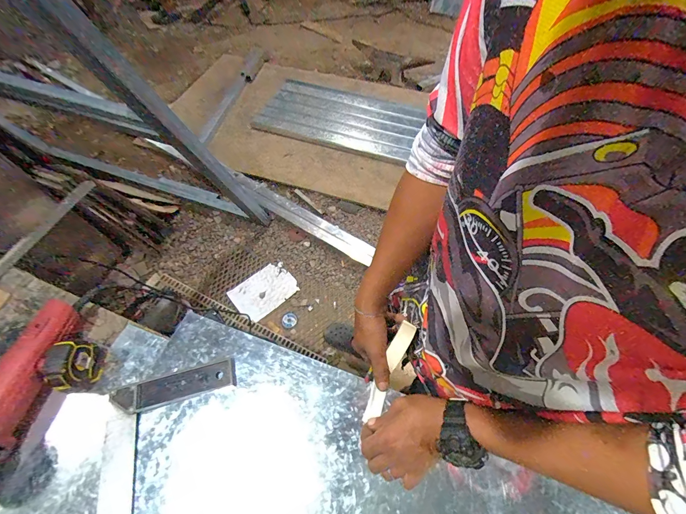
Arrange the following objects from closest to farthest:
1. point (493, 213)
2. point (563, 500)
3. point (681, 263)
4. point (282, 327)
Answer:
point (681, 263) < point (493, 213) < point (563, 500) < point (282, 327)

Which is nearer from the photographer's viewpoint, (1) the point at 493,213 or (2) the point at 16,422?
(1) the point at 493,213

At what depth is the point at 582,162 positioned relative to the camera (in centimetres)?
18.0

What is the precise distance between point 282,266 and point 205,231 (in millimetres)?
501

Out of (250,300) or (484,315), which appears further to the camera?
(250,300)

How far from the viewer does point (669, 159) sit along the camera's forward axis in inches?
5.72

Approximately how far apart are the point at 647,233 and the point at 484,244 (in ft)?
0.42

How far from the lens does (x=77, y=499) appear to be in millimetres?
419

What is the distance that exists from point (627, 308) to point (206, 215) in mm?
1780

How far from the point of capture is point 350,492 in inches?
16.72

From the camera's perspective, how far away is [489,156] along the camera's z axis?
0.807ft

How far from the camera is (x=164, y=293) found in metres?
1.36

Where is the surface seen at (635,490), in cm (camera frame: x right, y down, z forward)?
(23.3, 18.6, 24.4)

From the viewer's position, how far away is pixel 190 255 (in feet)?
5.12

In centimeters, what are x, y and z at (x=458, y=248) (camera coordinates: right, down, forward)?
(12.2, -0.8, 32.5)

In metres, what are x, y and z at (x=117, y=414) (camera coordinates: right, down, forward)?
(-0.342, 0.238, 0.462)

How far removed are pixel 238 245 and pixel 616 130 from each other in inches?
63.48

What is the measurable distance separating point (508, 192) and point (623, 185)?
75 millimetres

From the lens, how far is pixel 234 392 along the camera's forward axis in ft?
1.61

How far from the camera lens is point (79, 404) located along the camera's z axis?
18.39 inches

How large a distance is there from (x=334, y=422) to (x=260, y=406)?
0.12 m

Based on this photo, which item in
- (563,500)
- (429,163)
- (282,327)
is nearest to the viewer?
(429,163)
